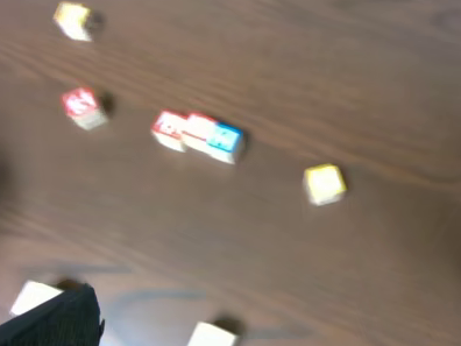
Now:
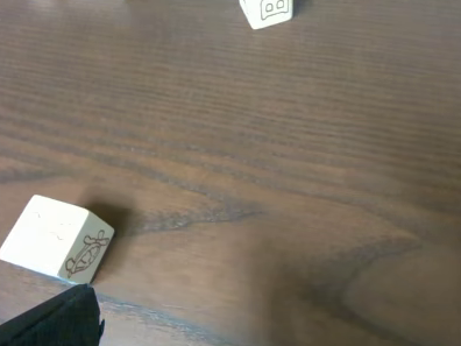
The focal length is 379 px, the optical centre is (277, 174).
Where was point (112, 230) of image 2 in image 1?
[238, 336]
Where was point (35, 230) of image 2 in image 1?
[207, 343]
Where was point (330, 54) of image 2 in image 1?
[361, 230]
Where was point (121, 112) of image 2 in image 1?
[236, 257]
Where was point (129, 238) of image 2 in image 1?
[245, 340]
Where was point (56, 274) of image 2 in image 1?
out of view
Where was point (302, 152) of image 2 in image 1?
[339, 298]
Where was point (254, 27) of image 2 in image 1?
[317, 204]
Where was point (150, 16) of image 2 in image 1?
[252, 186]
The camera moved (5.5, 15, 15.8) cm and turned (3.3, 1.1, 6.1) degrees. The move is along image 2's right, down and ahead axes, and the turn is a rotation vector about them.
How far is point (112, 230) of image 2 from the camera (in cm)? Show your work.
Same point in image 1: (238, 336)
Lens distortion: small
Corrected for the turn = (238, 336) rotated by (-3.3, -1.1, -6.1) degrees = (249, 367)
Disparity in x = 249 − 112 = 137 px
Pixels from centre = 249 − 277 = -28 px
Depth = (focal length × move right − pixels from centre × move ahead) ÷ disparity = (379 × 5.5 − (-28) × 15.8) ÷ 137 = (2084.5 − (-442.4)) ÷ 137 = 2526.9 ÷ 137 = 18.4 cm
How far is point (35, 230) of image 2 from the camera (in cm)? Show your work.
Same point in image 1: (207, 343)
Lens distortion: small
Corrected for the turn = (207, 343) rotated by (-3.3, -1.1, -6.1) degrees = (218, 378)
Disparity in x = 218 − 35 = 183 px
Pixels from centre = 218 − 277 = -59 px
Depth = (focal length × move right − pixels from centre × move ahead) ÷ disparity = (379 × 5.5 − (-59) × 15.8) ÷ 183 = (2084.5 − (-932.2)) ÷ 183 = 3016.7 ÷ 183 = 16.5 cm
